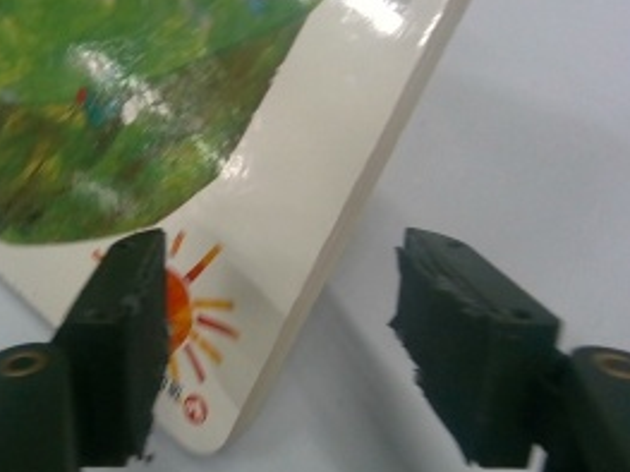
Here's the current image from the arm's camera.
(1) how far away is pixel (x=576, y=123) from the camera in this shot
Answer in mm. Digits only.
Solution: 169
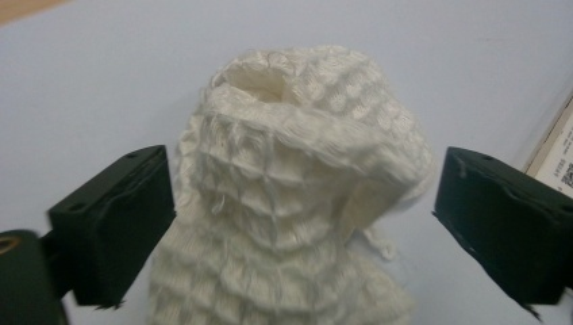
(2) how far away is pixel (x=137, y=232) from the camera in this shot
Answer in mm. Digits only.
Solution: 74
